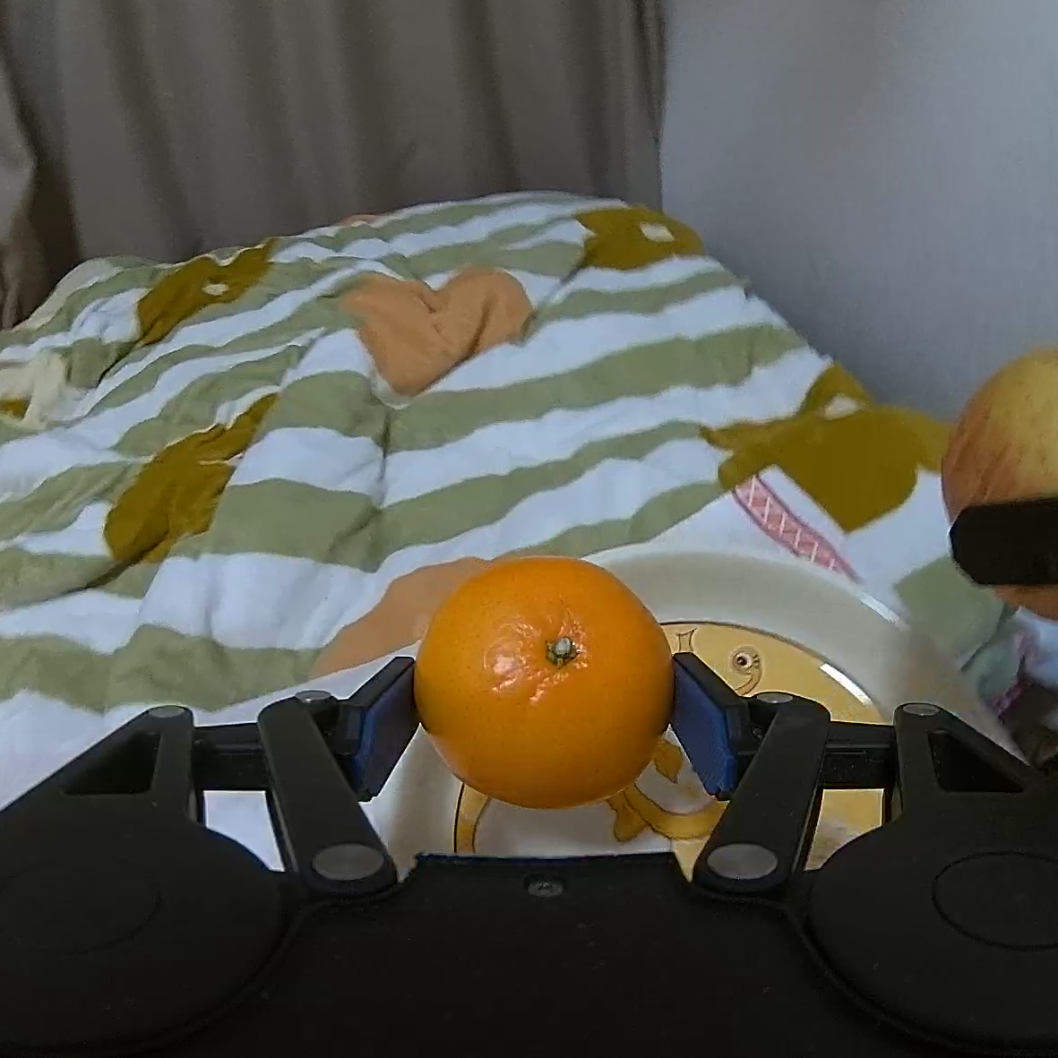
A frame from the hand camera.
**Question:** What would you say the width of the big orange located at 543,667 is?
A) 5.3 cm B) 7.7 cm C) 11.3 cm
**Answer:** A

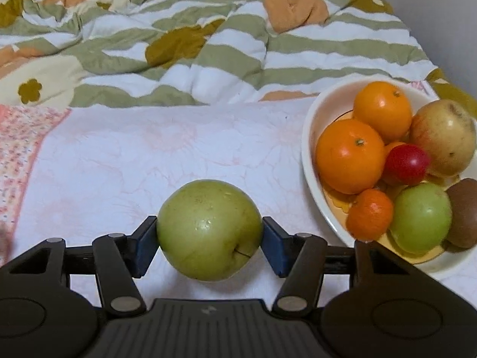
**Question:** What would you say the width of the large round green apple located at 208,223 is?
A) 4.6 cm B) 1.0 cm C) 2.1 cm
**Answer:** A

